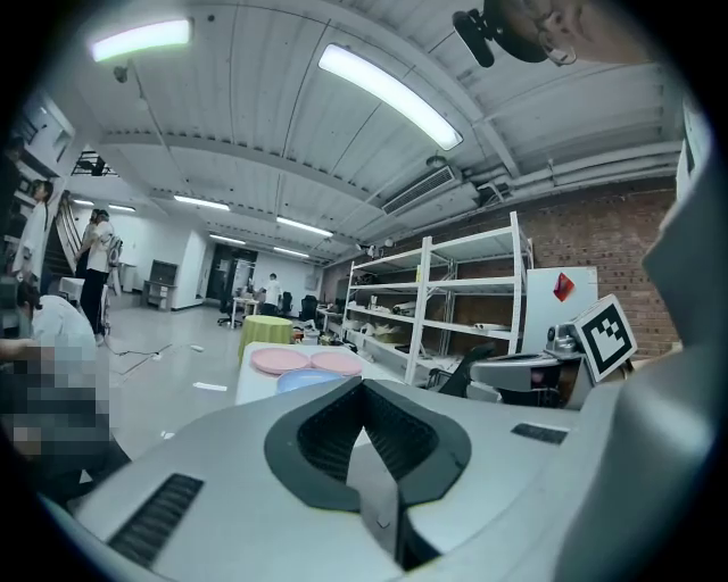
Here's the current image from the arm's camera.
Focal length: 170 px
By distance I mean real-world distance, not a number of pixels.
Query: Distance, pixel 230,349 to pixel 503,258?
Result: Roughly 431.1 cm.
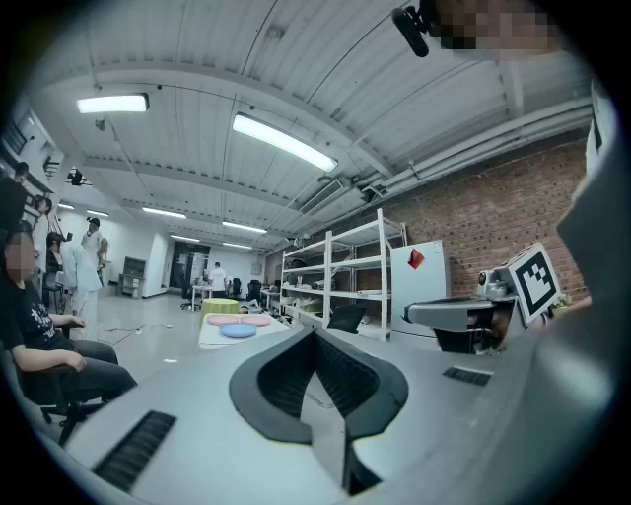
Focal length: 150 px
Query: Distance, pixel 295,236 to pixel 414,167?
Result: Roughly 448.8 cm.
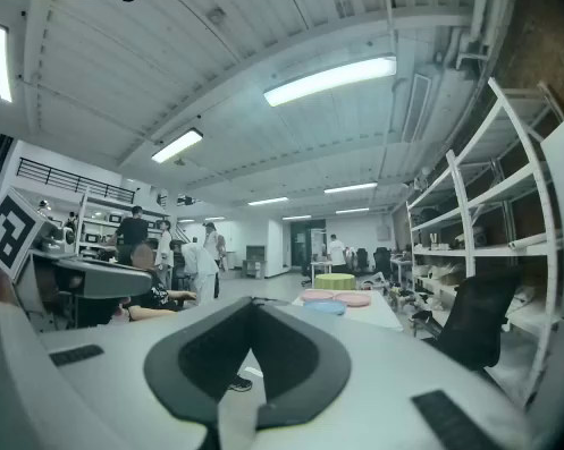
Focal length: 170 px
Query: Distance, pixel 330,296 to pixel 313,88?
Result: Roughly 181.5 cm.
